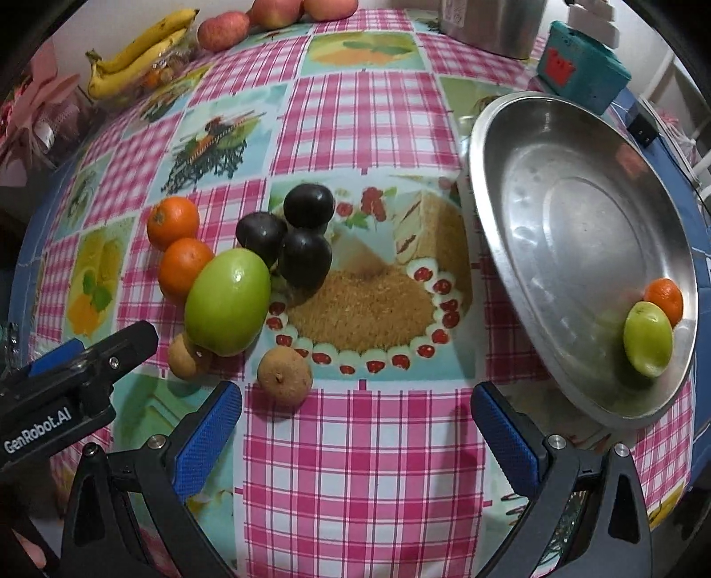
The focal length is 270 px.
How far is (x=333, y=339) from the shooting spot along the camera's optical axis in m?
0.129

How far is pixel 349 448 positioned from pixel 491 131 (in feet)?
0.589

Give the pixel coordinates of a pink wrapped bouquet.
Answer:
(40, 116)

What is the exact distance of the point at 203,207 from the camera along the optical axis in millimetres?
153

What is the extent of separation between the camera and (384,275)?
0.133m

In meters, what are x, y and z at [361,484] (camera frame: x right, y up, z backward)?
(0.004, -0.083, -0.108)

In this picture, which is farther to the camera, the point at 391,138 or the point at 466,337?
the point at 391,138

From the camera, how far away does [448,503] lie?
0.324ft

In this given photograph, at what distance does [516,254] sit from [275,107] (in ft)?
0.659

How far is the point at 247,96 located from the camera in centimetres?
17.5

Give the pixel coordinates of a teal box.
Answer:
(582,66)

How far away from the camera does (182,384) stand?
0.130 metres

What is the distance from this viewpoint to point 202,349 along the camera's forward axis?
114mm

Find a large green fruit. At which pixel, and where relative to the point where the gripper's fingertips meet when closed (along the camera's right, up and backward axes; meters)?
(228, 307), offset (-0.052, 0.036, 0.028)

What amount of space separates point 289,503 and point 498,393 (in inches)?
4.30

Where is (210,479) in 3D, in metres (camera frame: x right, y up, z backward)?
(-0.079, -0.095, -0.113)

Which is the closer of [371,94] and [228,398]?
[228,398]

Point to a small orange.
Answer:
[664, 300]

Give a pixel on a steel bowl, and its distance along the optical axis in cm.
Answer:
(525, 213), 13.2 cm

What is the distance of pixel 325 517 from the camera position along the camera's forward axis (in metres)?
0.102

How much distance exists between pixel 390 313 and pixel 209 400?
3.49 inches

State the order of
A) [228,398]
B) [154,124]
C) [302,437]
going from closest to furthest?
[228,398] → [302,437] → [154,124]
